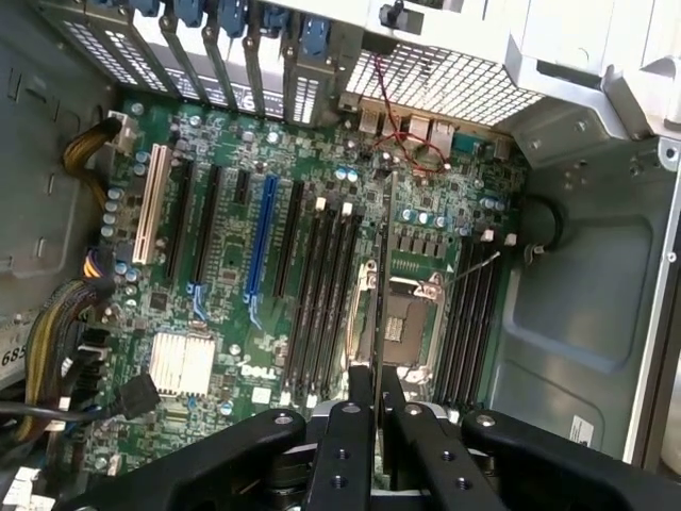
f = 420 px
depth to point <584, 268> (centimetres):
27
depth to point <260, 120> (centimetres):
32
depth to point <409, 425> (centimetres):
10
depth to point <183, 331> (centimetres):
32
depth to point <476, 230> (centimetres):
34
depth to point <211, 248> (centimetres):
32
